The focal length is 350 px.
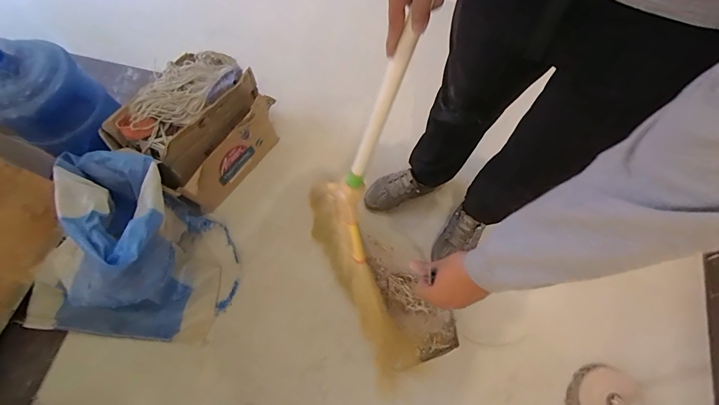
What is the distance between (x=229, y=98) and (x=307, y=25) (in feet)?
1.722

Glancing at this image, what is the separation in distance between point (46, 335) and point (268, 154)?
32.26 inches

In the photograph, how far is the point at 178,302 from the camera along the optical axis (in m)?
1.028

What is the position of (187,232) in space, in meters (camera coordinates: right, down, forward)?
(-0.521, 0.092, 1.067)

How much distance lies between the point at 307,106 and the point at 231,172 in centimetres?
38.1

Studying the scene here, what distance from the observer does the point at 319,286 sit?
1082 mm

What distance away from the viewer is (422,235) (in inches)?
44.62

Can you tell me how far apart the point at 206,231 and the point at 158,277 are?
0.730 feet

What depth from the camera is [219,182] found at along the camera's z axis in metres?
1.084

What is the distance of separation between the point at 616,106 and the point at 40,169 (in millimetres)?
1461

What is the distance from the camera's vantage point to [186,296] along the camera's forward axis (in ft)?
3.413

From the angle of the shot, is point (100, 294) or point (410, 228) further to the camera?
point (410, 228)

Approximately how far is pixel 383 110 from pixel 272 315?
0.706 meters

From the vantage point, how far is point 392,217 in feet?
3.796

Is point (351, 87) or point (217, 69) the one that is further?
point (351, 87)

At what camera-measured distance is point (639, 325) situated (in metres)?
0.957

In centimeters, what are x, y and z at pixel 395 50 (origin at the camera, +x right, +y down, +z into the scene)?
(5.2, -21.9, 51.0)

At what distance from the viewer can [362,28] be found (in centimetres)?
133.0

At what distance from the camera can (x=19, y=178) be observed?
976 millimetres

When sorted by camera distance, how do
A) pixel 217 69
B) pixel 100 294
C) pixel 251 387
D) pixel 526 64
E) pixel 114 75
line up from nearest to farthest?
1. pixel 526 64
2. pixel 100 294
3. pixel 251 387
4. pixel 217 69
5. pixel 114 75

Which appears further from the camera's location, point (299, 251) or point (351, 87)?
point (351, 87)

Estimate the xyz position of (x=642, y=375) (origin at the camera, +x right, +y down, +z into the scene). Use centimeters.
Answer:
(73.7, 45.1, 91.9)

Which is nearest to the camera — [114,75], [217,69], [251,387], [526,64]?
[526,64]
